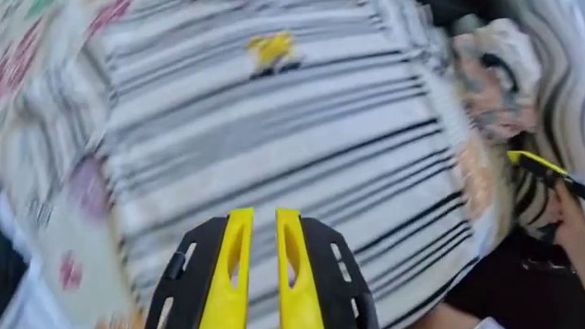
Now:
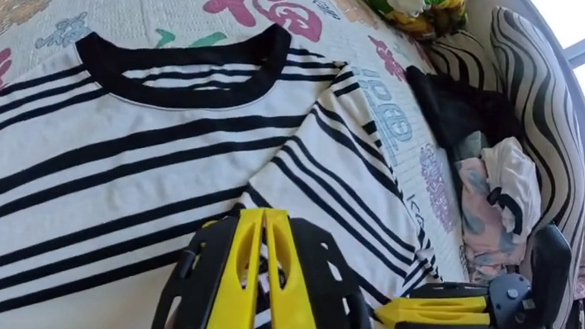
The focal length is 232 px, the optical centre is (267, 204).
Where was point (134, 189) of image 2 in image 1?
[213, 32]
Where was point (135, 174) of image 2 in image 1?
[214, 28]
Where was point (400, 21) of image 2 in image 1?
out of view
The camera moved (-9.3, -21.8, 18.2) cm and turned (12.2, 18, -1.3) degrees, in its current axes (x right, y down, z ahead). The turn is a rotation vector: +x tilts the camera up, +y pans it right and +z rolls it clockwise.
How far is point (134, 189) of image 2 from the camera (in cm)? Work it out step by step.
Match in image 1: (213, 32)
Lens distortion: too large to triangulate
Estimated depth ≈ 16.3 cm
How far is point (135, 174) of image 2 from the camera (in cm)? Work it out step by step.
Match in image 1: (214, 28)
Lens distortion: too large to triangulate
Estimated depth ≈ 16.6 cm
